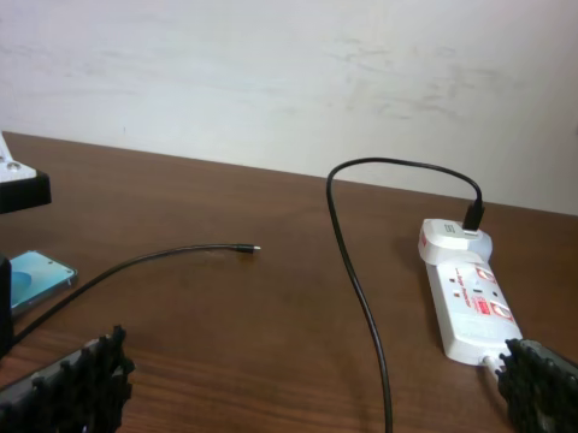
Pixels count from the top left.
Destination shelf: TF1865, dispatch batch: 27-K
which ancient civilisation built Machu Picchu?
Machu Picchu was built by the Inca.
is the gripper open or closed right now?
The gripper is open.
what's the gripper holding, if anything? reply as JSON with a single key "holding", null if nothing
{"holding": null}
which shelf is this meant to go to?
Shelf TF1865
What's the distance from my viewpoint to the point at (102, 362)? Don't use digits.
nine centimetres
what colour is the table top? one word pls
Brown
The socket at (472, 300) and the point at (373, 73): distance? Don't use digits.
thirty-five centimetres
Estimate how far from the lens the socket at (472, 300) is. Don't use digits.
thirty-four centimetres
